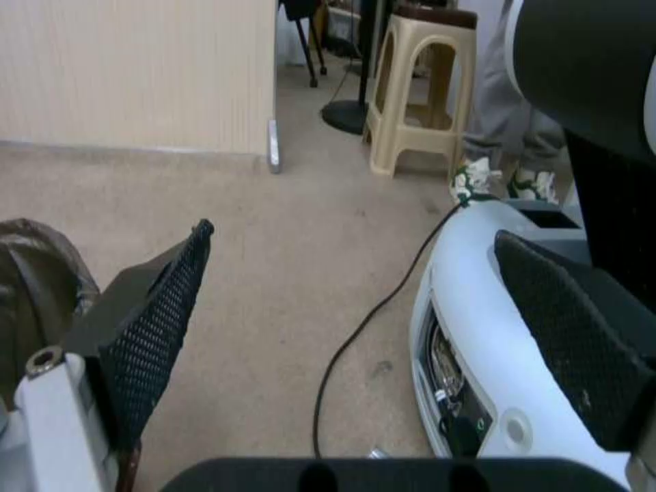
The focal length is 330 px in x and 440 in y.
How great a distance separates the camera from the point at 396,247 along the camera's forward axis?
0.922 meters

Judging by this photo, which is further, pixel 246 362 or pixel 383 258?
pixel 383 258

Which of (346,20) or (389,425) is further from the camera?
(346,20)

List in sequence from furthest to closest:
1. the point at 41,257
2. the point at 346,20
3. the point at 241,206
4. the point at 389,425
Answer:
the point at 346,20 > the point at 241,206 > the point at 389,425 > the point at 41,257

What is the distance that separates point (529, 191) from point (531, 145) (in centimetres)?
11.2

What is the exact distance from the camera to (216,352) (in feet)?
1.965

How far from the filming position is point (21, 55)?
3.260 ft

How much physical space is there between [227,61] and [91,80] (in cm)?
42.8

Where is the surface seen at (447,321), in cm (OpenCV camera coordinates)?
(15.9, 7.7, 45.0)

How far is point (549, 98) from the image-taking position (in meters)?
0.335

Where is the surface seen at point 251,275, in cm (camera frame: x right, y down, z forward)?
(-17.7, 5.2, 76.5)

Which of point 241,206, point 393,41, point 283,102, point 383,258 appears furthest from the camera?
point 283,102

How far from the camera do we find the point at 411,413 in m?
0.555

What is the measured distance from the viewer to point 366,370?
1.993 ft

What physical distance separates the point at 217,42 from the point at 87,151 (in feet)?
1.678

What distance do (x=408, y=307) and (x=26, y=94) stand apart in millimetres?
1242

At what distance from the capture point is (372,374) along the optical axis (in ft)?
1.972

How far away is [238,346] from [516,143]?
0.977 m

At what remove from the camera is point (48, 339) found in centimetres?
35.9

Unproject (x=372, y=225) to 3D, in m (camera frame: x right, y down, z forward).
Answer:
(0.127, -0.044, 0.992)

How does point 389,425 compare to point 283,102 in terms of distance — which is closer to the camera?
point 389,425

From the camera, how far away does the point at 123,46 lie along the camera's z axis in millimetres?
1036

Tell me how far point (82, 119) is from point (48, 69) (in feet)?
0.425
